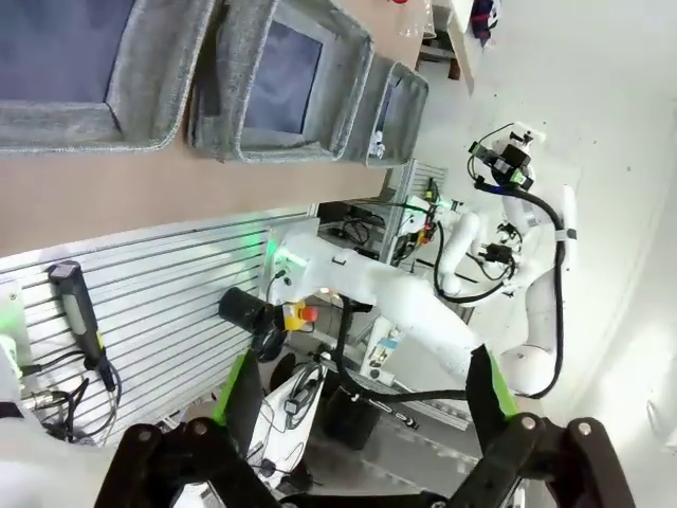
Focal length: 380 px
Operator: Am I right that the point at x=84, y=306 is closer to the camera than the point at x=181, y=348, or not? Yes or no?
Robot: yes
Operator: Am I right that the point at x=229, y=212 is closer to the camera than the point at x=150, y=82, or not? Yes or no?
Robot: no
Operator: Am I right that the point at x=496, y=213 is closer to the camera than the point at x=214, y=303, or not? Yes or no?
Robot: no
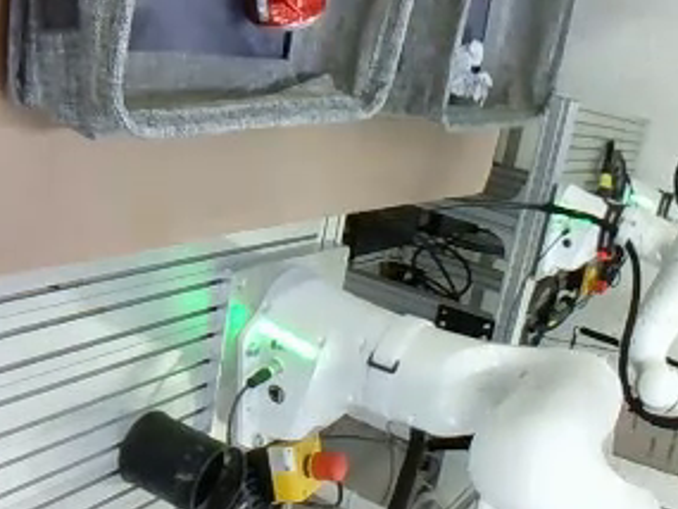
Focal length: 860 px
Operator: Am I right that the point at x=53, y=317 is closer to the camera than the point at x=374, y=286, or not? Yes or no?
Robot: yes
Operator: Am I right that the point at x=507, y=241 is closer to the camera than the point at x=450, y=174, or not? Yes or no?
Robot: no
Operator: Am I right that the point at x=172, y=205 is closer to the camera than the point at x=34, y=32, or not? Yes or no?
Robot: no
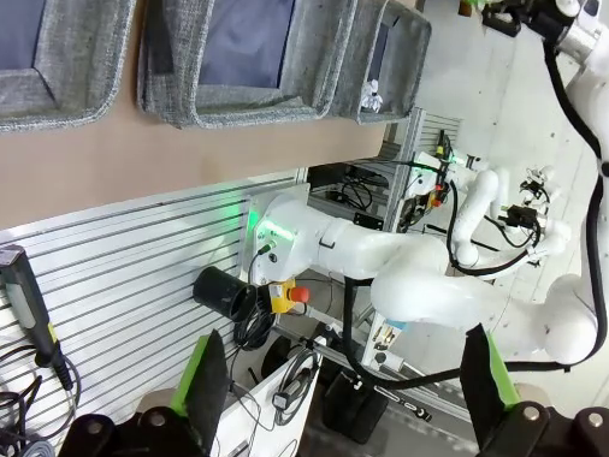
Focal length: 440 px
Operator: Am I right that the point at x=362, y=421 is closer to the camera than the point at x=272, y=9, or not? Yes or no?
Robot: no
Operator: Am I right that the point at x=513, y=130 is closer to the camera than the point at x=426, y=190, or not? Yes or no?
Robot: no
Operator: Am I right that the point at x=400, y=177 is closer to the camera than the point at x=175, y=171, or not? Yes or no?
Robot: no
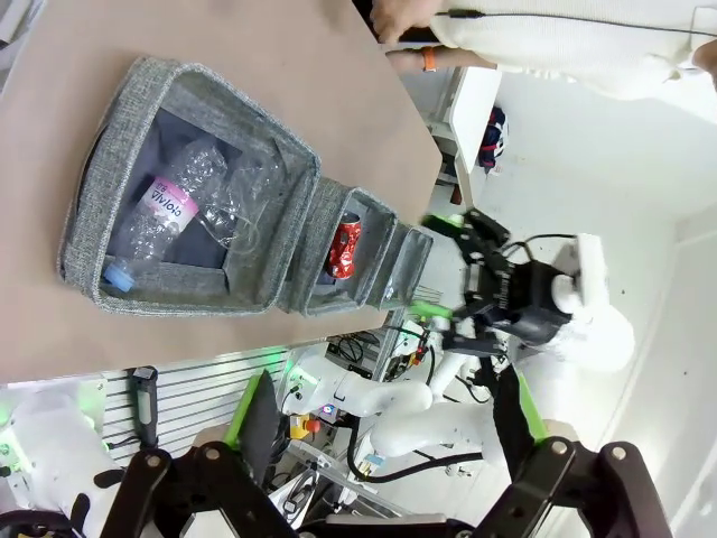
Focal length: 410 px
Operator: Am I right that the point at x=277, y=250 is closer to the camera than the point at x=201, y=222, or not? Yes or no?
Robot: no
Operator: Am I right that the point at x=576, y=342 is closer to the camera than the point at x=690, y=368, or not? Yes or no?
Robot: yes
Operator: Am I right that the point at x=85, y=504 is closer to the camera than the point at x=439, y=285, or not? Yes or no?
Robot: yes
